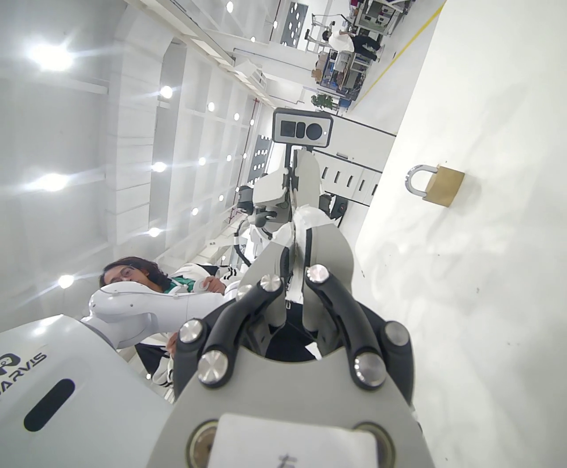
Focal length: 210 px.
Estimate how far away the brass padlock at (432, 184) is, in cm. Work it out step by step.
True size ≈ 4.6 cm
Endpoints: (427, 201), (438, 165)
Size in the image = √((438 − 427)² + (201 − 165)²) = 38 px
Depth = focal length × true size / size in the image = 210 × 4.6 / 38 = 25.4 cm
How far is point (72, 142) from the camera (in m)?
2.47
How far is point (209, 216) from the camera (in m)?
5.96
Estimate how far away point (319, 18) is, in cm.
528.1
